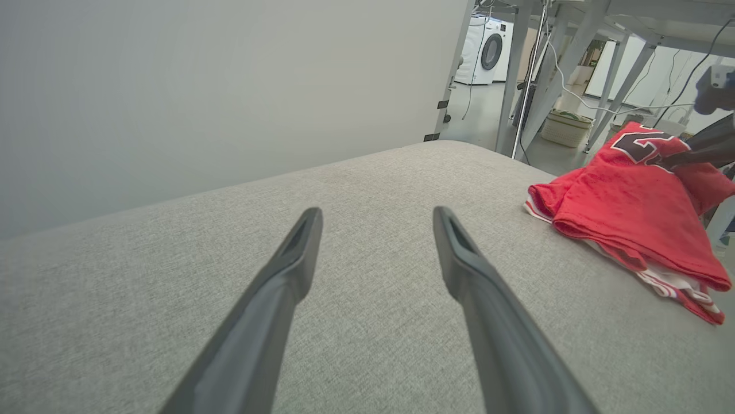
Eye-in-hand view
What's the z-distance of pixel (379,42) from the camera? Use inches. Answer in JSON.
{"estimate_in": 22}
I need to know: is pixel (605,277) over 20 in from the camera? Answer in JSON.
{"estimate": false}
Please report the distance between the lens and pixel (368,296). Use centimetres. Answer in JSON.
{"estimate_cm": 20}
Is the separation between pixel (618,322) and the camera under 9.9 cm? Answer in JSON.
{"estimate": false}
